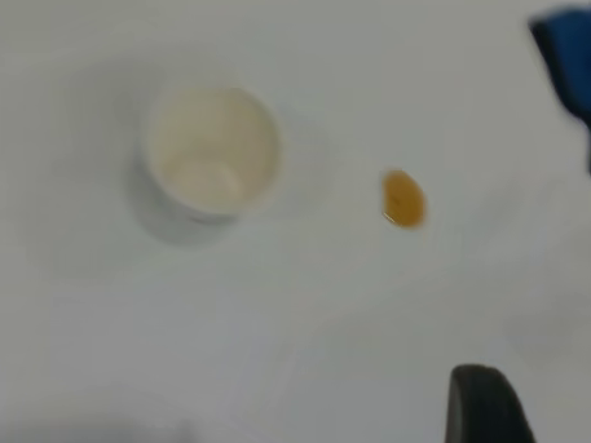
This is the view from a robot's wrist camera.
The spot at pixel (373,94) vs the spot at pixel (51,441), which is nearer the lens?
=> the spot at pixel (51,441)
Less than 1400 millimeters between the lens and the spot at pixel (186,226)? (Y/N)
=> Y
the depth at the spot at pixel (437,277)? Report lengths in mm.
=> 641 millimeters
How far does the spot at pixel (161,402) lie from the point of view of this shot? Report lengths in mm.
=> 574 millimeters
